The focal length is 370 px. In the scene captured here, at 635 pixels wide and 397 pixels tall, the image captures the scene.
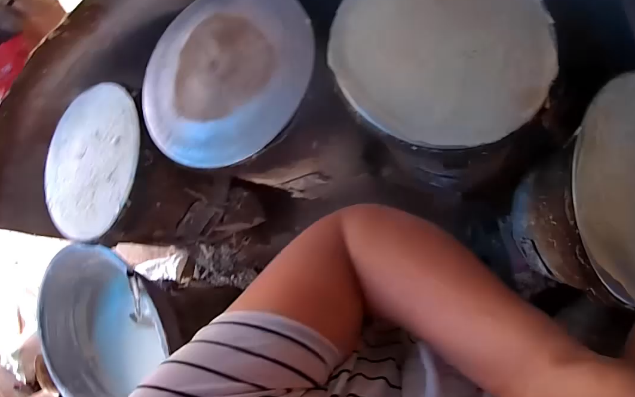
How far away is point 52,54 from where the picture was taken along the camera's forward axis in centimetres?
70.9

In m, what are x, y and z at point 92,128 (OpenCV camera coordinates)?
(-0.515, -0.147, 0.718)

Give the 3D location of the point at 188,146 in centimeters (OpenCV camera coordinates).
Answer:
(-23.2, -9.1, 63.0)

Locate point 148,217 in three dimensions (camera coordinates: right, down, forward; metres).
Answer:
(-0.392, 0.053, 0.795)

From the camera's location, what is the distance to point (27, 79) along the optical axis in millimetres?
720

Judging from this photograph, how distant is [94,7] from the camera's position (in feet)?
2.158

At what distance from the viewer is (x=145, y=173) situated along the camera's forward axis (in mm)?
720

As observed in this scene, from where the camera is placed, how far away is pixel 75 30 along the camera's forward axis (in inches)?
27.09

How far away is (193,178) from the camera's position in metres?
0.843

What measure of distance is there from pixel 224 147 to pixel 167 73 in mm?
224

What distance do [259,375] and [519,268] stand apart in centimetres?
94.6

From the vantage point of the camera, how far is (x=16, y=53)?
122.2 cm

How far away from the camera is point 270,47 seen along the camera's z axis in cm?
59.3

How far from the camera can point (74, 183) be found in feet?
2.356
